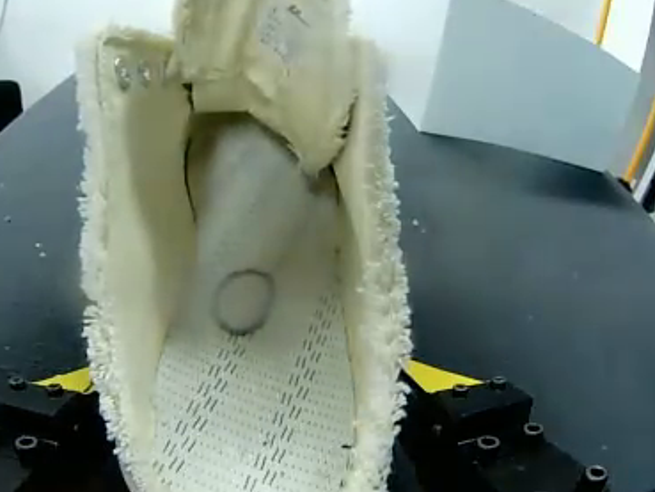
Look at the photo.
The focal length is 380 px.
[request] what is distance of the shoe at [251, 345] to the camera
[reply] 120 mm
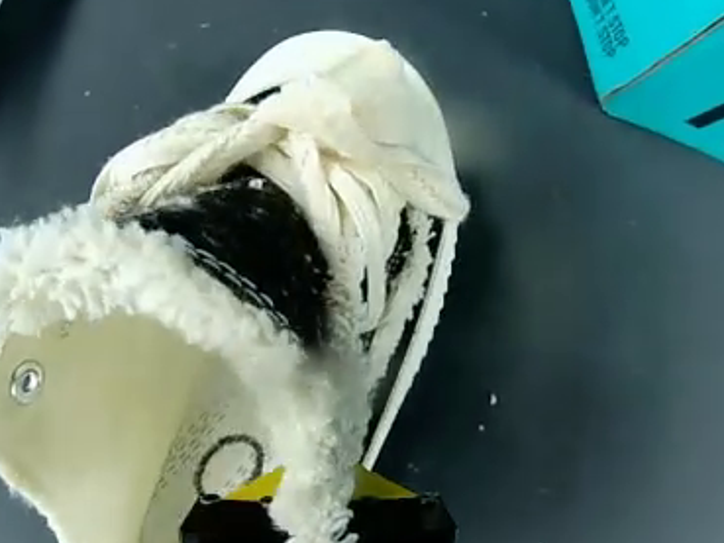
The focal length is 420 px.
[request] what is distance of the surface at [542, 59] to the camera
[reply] 189 mm
